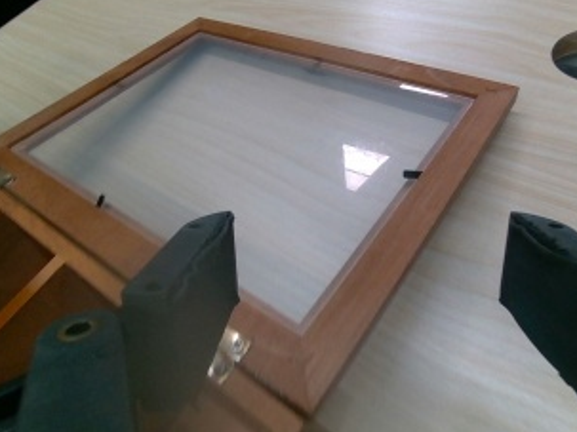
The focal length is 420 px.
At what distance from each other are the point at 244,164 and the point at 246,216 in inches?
1.54

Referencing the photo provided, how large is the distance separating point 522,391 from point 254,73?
0.855 feet

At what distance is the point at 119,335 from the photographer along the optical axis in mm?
66

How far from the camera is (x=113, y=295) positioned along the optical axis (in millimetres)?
169

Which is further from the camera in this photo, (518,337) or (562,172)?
(562,172)

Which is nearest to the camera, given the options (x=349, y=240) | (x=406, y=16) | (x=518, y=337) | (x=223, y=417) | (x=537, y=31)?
(x=223, y=417)

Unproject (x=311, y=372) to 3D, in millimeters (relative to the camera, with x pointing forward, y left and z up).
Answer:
(136, -8, -51)

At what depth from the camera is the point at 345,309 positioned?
150mm

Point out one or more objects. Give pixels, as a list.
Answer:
- glass lid [362,166]

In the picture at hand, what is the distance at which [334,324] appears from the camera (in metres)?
0.15

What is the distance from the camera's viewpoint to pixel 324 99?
0.27 metres

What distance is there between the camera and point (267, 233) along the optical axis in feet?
0.75

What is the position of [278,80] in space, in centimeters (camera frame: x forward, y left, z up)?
(29.6, 0.6, 9.6)

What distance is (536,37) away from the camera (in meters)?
0.25

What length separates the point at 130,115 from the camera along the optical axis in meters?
0.32

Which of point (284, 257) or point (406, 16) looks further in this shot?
point (406, 16)

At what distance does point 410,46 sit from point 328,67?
2.29 inches

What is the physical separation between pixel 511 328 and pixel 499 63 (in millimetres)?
168
